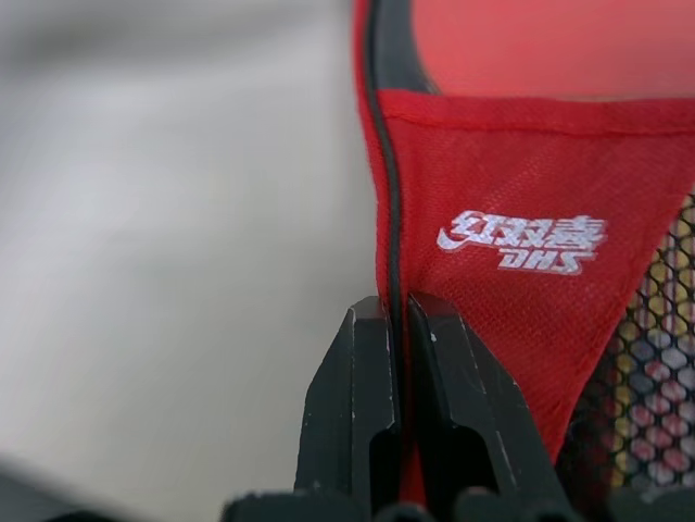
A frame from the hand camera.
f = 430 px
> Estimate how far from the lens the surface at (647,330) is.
9.1 cm
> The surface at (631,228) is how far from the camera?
9.5 cm
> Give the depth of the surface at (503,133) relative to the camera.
11.0 cm
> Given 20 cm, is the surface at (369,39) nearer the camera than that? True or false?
True
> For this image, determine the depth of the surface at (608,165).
10.1 cm
